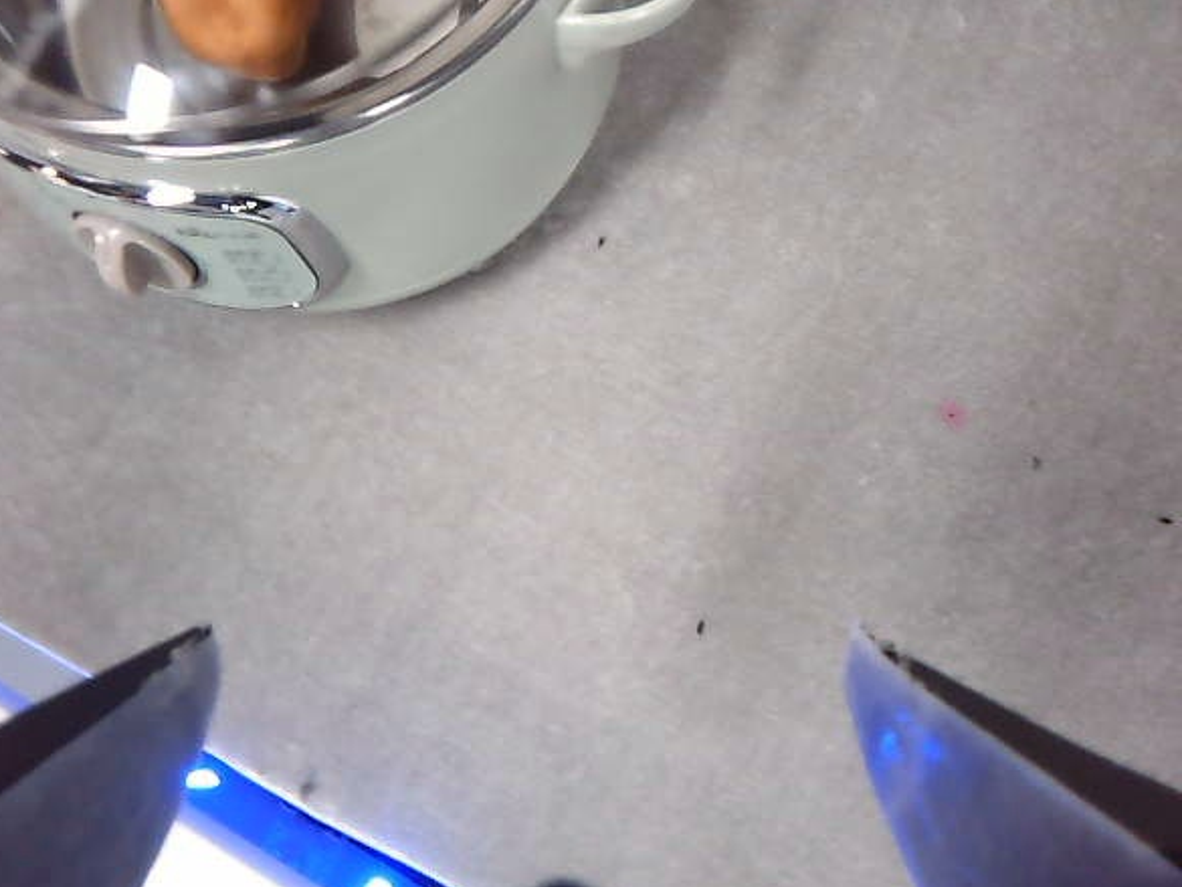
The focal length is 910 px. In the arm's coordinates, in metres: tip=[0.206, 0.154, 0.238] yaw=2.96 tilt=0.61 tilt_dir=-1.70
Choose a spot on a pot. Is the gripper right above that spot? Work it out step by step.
Pot: at (437, 196)
Where the gripper would land: (564, 681)
Error right in the picture ≈ -0.044 m
Error up in the picture ≈ 0.155 m
Picture right, in the arm's axes = (cos(yaw), sin(yaw)) = (cos(2.96), sin(2.96)) = (-0.984, 0.181)
Picture up, in the arm's axes = (-sin(yaw), cos(yaw)) = (-0.181, -0.984)
Move = error right × picture right + error up × picture up = -0.044 × (-0.984, 0.181) + 0.155 × (-0.181, -0.984) = (0.015, -0.160) m
Goal = tip + move = (0.206, 0.154) + (0.015, -0.160) = (0.221, -0.006) m
Length of the move = √(0.015² + (-0.160)²) = 0.161 m
Lined up (within 0.02 m)? 0.161 ≥ 0.02, so no
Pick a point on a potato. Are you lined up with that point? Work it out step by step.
Potato: at (243, 25)
Where the gripper would land: (564, 681)
Error right in the picture ≈ -0.105 m
Error up in the picture ≈ 0.203 m
Picture right, in the arm's axes = (cos(yaw), sin(yaw)) = (cos(2.96), sin(2.96)) = (-0.984, 0.181)
Picture up, in the arm's axes = (-sin(yaw), cos(yaw)) = (-0.181, -0.984)
Move = error right × picture right + error up × picture up = -0.105 × (-0.984, 0.181) + 0.203 × (-0.181, -0.984) = (0.067, -0.219) m
Goal = tip + move = (0.206, 0.154) + (0.067, -0.219) = (0.273, -0.065) m
Length of the move = √(0.067² + (-0.219)²) = 0.229 m
Lined up (within 0.02 m)? 0.229 ≥ 0.02, so no
